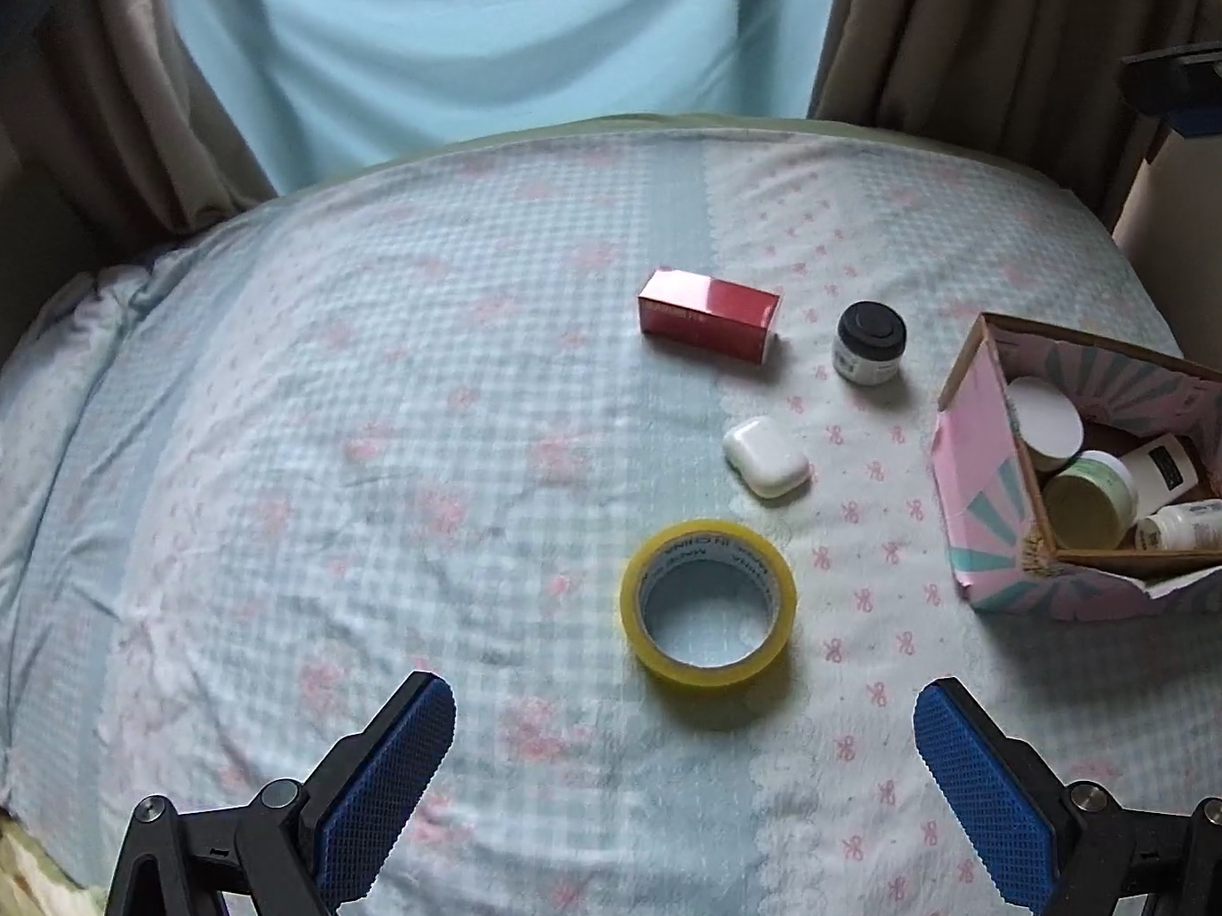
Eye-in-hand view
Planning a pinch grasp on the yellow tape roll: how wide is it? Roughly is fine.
about 95 millimetres
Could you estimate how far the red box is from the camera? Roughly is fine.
about 383 millimetres
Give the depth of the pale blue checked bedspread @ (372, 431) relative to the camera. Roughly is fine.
about 383 millimetres
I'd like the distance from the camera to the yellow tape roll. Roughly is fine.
about 314 millimetres
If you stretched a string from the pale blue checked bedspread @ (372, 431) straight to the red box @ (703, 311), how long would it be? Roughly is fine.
about 276 millimetres
